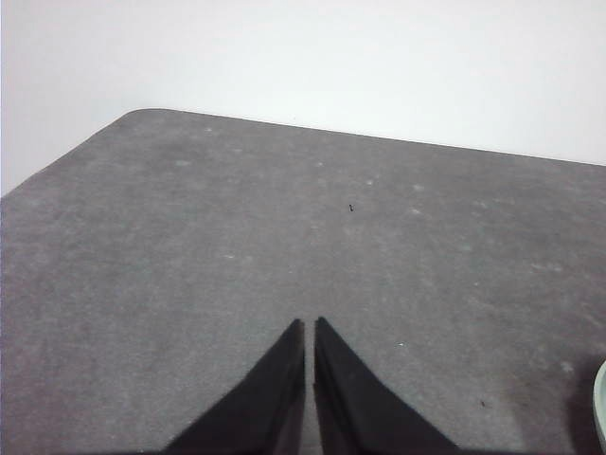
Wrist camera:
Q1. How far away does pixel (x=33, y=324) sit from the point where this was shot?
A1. 281 mm.

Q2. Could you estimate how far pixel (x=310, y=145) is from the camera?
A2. 647 mm.

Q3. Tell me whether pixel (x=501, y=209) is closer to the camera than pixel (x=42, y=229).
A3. No.

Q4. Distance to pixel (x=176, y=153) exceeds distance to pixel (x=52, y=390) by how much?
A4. 316 mm.

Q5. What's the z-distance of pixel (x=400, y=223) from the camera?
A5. 469 mm.

